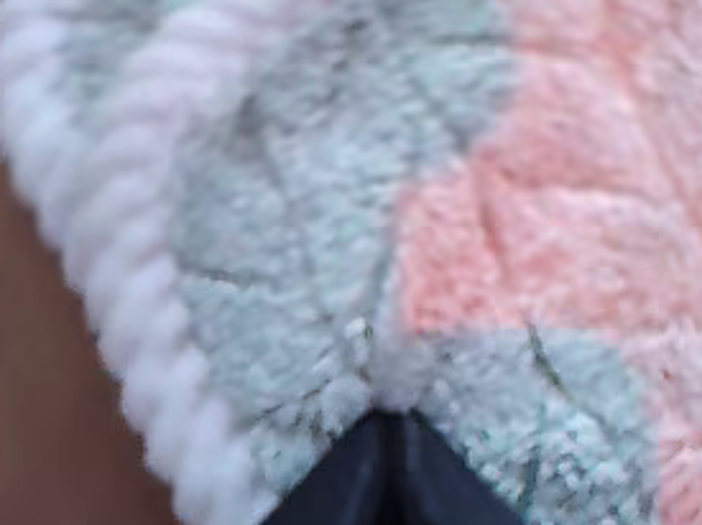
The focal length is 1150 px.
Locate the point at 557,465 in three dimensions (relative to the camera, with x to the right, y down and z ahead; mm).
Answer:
(23, 22, 129)

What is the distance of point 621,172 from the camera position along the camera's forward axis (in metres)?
0.135

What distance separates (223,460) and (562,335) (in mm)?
41

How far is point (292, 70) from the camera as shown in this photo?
137mm

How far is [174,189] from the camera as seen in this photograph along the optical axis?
0.134 m

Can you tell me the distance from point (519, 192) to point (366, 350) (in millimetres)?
26

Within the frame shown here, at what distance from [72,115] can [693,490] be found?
0.271 feet

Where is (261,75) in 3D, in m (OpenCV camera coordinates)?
(-0.011, -0.022, 0.137)

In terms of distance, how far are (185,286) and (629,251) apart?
51 millimetres

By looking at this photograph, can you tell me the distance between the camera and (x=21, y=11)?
5.44 inches

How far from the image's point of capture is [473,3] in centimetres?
13.8

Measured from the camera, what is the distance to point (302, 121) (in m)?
0.136

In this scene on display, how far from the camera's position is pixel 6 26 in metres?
0.139

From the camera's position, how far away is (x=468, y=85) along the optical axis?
13.6 centimetres

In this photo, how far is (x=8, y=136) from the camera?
5.41 inches

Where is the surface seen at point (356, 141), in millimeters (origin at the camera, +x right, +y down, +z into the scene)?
(1, -14, 136)
